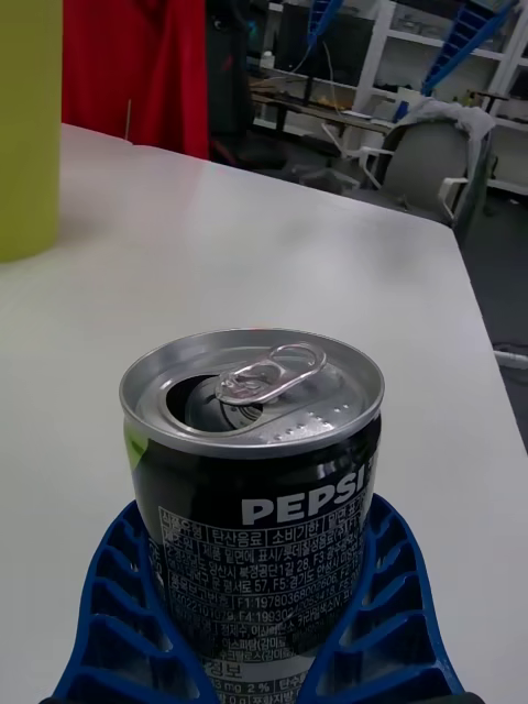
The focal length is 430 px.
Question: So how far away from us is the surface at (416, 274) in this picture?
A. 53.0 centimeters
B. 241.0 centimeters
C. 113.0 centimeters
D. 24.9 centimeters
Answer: A

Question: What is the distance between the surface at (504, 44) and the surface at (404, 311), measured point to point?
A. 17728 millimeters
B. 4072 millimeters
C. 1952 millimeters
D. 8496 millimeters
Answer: B

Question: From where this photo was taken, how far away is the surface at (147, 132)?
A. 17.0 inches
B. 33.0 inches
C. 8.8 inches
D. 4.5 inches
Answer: B

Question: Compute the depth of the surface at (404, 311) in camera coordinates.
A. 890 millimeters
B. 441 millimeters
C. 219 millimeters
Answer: B

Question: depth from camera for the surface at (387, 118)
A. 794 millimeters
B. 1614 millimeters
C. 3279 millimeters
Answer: C

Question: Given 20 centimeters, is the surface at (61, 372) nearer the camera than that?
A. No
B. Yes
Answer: A

